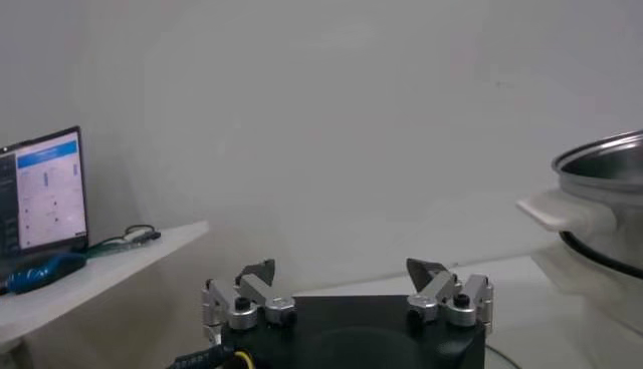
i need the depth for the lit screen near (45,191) The lit screen near (45,191) appears at a camera distance of 69.9 cm.
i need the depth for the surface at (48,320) The surface at (48,320) appears at a camera distance of 32.8 cm.
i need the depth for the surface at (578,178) The surface at (578,178) appears at a camera distance of 27.4 cm.
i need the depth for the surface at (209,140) The surface at (209,140) appears at a camera distance of 70.3 cm.
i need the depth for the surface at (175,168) The surface at (175,168) appears at a camera distance of 73.2 cm.
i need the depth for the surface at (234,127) The surface at (234,127) appears at a camera distance of 68.7 cm.
